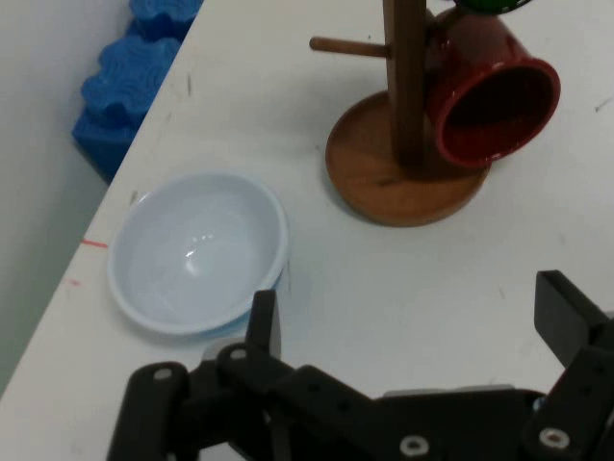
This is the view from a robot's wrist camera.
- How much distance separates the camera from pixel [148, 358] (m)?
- I'd say 0.470 m.
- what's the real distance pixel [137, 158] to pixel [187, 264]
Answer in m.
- Best guess: 0.149 m.
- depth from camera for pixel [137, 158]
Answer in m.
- Roughly 0.582 m from the viewpoint.
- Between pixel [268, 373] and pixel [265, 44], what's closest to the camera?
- Pixel [268, 373].
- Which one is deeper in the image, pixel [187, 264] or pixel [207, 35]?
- The farther one is pixel [207, 35].
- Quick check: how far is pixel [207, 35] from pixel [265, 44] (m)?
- Roughly 0.071 m.
